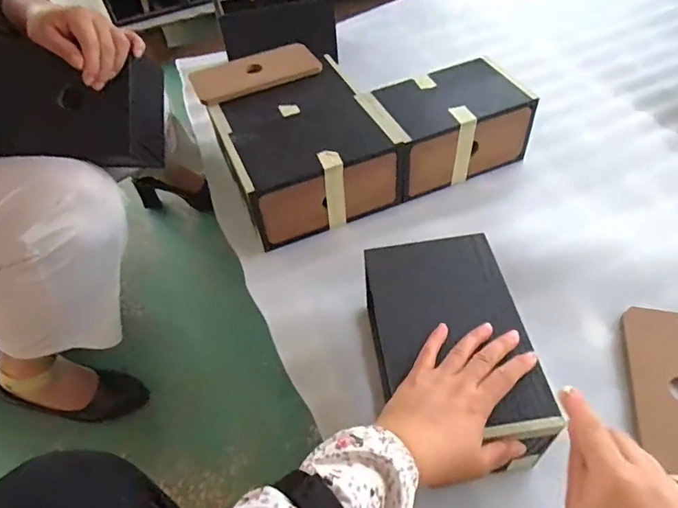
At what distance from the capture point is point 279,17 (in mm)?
927

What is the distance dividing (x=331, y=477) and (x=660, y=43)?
1.047 metres

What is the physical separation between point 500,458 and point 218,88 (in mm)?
630

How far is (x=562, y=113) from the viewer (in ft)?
2.648

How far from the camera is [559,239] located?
2.166 ft

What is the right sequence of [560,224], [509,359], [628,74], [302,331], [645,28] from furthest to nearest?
[645,28], [628,74], [560,224], [302,331], [509,359]

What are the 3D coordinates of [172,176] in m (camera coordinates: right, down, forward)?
(-0.366, -0.172, 1.082)

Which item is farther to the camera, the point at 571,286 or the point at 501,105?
the point at 501,105

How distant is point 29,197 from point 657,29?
115.6 centimetres

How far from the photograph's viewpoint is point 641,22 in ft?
3.411

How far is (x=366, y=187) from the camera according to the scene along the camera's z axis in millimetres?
673

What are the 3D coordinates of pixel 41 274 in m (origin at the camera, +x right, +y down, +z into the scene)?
(-0.336, 0.024, 0.558)

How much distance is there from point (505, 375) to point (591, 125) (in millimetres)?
559

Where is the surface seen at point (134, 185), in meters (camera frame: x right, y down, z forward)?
(-0.454, -0.152, 1.092)

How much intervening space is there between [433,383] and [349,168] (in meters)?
0.330

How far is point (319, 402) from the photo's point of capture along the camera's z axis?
0.533m

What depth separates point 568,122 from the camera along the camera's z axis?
0.793m

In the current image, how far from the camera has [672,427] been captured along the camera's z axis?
1.574ft

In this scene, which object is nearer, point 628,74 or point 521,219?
point 521,219

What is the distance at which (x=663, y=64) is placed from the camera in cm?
89.1

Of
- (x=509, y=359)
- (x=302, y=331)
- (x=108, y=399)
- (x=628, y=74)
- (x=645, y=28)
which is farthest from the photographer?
(x=645, y=28)

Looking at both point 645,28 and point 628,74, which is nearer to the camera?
point 628,74

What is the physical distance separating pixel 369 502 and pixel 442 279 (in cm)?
25.5
